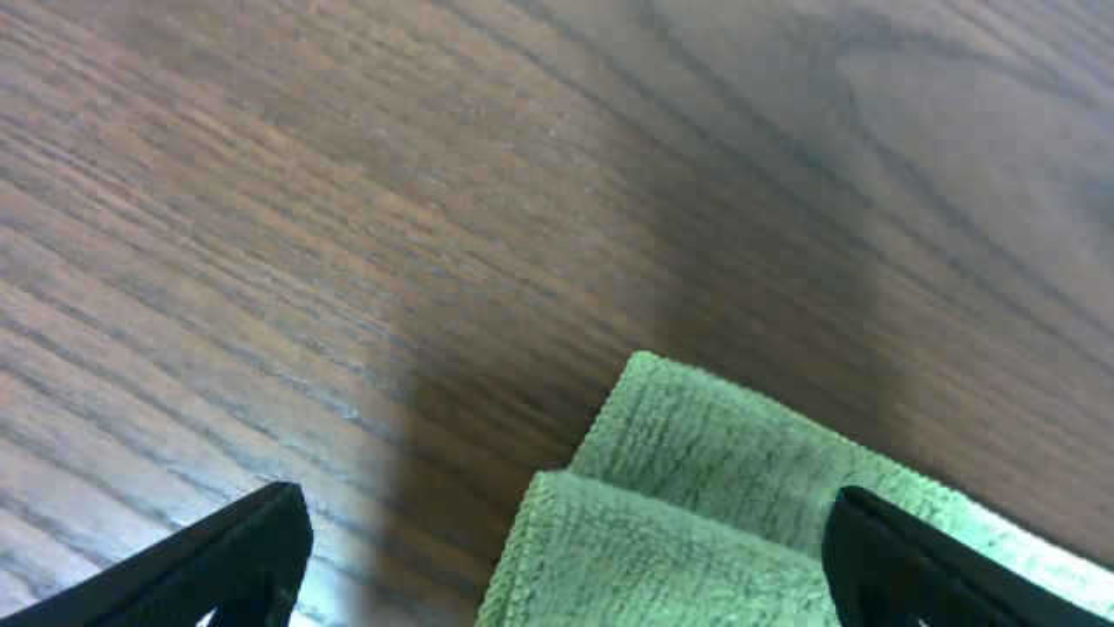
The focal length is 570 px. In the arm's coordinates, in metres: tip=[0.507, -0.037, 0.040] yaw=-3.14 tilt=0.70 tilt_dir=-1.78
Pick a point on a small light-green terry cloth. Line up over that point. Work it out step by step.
Small light-green terry cloth: pixel (667, 533)
Spot straight below the gripper: (524, 493)
Offset right in the image ≈ 0.034 m
Offset up in the image ≈ -0.009 m
Image right, in the arm's axes = (cos(yaw), sin(yaw)) = (cos(-3.14), sin(-3.14)) = (-1.000, -0.002)
Image up, in the arm's axes = (-sin(yaw), cos(yaw)) = (0.002, -1.000)
Move = offset right · image right + offset up · image up = 0.034 · (-1.000, -0.002) + (-0.009) · (0.002, -1.000) = (-0.034, 0.009) m
New position = tip + move = (0.507, -0.037) + (-0.034, 0.009) = (0.473, -0.028) m
Length of the move = √((-0.034)² + 0.009²) = 0.035 m
Lined up before the move (within 0.02 m)? 0.035 ≥ 0.02, so no
